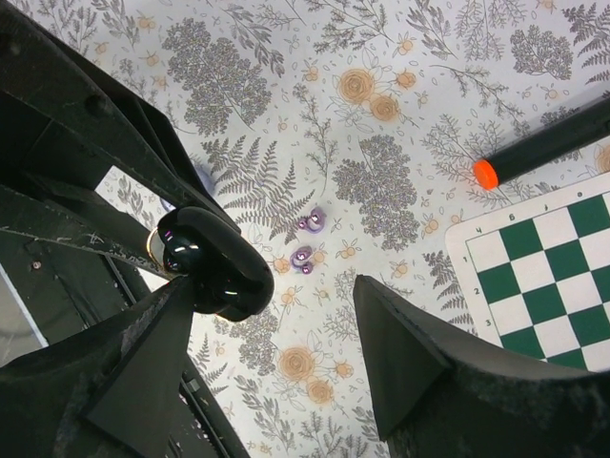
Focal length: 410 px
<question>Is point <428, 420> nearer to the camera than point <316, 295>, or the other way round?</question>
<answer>point <428, 420></answer>
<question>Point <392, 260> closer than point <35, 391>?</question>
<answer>No.</answer>
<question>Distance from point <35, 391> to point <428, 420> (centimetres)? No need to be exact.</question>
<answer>7</answer>
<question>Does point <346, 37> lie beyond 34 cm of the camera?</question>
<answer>Yes.</answer>
